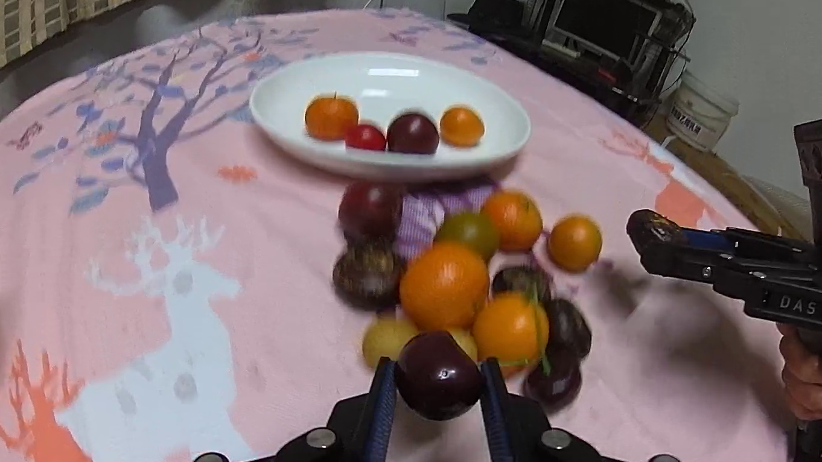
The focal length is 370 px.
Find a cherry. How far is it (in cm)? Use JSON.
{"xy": [440, 376], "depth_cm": 10.9}
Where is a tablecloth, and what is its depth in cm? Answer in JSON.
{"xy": [140, 304], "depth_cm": 16.0}
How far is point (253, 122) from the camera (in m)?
0.295
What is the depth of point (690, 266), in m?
0.159
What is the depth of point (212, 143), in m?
0.263
